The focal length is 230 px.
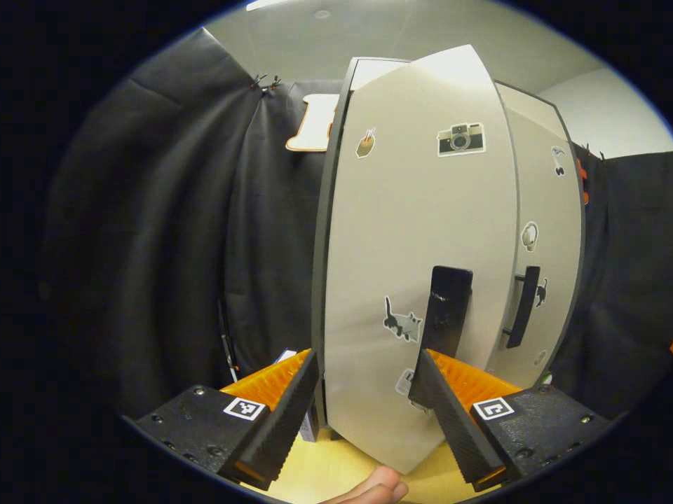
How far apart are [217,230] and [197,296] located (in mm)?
239

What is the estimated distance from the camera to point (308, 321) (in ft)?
2.389

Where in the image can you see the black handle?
(446, 311)

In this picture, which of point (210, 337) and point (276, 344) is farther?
point (276, 344)

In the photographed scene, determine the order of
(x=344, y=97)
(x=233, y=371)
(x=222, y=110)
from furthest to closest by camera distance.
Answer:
(x=233, y=371), (x=222, y=110), (x=344, y=97)

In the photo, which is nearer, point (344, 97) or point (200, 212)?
point (344, 97)

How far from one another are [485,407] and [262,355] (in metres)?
0.847

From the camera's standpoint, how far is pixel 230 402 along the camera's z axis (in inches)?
2.65

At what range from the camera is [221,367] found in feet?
2.038

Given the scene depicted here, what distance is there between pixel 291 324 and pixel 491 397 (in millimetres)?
740

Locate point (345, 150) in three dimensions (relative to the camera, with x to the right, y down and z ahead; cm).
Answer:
(0.9, -16.5, 29.3)

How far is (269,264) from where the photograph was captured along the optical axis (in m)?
0.723

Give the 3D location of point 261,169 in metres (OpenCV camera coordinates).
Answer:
(-0.264, -0.315, 0.691)

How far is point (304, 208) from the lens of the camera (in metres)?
0.694

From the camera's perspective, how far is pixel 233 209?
2.254 ft

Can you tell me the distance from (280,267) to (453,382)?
26.72 inches

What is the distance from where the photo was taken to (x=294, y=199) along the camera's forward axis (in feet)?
2.280

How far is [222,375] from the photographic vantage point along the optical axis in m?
0.617
